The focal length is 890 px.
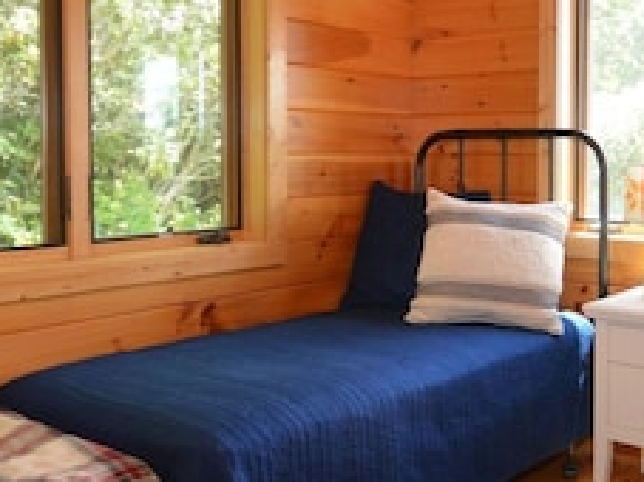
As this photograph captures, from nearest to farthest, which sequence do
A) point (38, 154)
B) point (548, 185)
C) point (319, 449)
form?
point (319, 449), point (38, 154), point (548, 185)

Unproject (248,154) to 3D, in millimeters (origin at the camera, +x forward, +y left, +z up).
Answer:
(3246, 245, 314)

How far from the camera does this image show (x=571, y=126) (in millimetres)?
3258

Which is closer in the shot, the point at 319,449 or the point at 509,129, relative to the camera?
the point at 319,449

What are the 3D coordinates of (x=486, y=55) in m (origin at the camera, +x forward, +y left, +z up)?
(3.45, -0.66, 0.74)

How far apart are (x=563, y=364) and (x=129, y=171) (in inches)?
60.1

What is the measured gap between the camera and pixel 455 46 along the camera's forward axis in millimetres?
3565

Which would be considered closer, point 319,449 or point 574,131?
point 319,449

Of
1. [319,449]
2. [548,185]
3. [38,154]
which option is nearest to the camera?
[319,449]

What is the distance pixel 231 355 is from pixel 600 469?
118cm

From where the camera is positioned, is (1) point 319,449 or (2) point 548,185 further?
(2) point 548,185

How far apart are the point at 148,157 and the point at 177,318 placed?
0.54m

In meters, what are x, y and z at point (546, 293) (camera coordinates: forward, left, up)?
(2.85, -0.74, -0.17)

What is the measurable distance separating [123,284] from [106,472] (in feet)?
3.16

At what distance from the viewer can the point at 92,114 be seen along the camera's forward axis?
9.28 ft

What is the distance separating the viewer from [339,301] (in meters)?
3.48

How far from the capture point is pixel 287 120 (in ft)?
10.7

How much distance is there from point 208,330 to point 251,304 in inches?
7.8

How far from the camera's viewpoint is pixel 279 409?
2.10 m

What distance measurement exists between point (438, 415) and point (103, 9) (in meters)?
1.62

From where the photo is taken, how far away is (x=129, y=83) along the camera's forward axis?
2.96 meters

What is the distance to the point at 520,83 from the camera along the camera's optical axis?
3.35 meters

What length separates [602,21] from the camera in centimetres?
321
